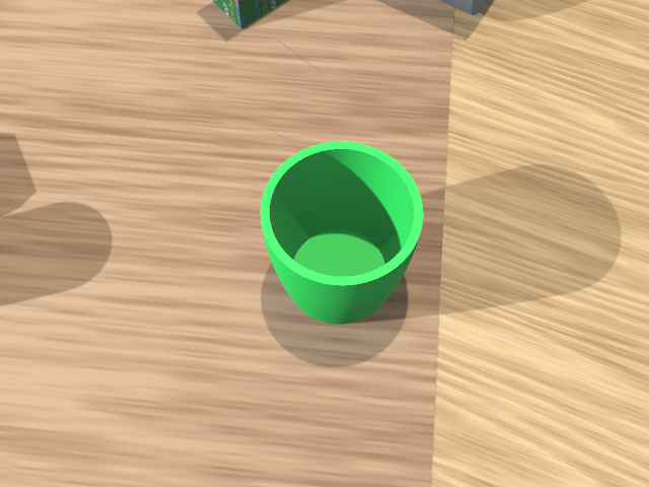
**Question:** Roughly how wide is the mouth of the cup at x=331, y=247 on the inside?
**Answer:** 4.8 cm

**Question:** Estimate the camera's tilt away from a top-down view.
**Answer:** 26 deg

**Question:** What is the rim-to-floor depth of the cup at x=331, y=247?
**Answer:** 5.0 cm

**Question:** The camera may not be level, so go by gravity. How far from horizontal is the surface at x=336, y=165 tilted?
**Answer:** 87 deg

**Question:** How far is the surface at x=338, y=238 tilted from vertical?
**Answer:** 90 deg

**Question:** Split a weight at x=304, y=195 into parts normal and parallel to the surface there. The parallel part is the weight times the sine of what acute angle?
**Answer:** 84 deg

